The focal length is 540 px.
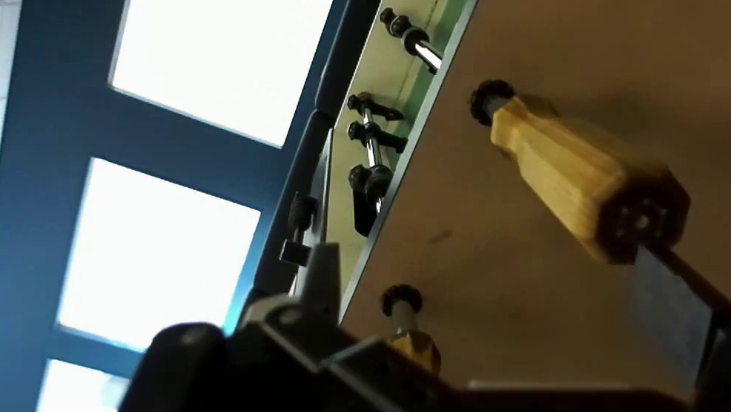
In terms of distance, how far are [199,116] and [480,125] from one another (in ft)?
12.546

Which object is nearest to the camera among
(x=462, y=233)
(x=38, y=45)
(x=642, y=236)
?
(x=642, y=236)

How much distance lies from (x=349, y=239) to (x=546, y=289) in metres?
0.313

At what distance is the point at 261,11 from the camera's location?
12.151 feet

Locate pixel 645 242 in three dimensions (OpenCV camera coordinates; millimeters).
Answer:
(80, 10, 153)

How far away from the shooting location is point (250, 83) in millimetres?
3874

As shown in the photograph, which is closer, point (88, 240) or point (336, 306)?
point (336, 306)

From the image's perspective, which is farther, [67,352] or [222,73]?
[67,352]

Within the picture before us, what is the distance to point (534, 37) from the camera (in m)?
0.320

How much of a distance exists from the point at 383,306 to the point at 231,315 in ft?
14.329

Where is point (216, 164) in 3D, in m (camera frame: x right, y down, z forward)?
(-1.098, -0.307, 4.045)

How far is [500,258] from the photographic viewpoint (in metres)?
0.376

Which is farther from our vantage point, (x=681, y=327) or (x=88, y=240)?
(x=88, y=240)

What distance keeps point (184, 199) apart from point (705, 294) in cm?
427.2

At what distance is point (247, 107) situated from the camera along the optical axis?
3931 mm

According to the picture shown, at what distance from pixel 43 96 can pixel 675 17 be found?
4.201m

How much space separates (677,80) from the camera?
0.328 m

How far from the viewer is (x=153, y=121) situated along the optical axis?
3883 mm

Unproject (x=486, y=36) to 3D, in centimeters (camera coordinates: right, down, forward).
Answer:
(7.2, -10.1, 32.0)

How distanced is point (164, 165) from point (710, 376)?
420.8 cm

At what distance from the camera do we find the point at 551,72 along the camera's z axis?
327 mm

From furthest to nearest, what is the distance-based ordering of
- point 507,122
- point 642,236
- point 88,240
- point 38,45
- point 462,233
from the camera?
point 88,240, point 38,45, point 462,233, point 507,122, point 642,236

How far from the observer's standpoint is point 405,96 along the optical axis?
1.117m
